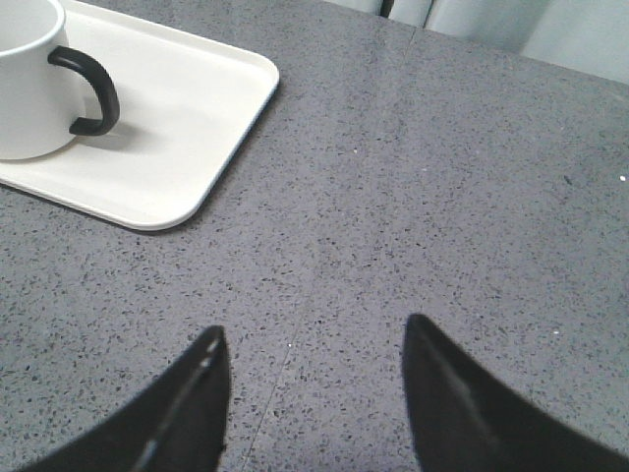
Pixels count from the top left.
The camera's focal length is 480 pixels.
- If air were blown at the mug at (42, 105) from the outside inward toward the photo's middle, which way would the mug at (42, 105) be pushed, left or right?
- right
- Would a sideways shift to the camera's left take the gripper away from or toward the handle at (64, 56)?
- toward
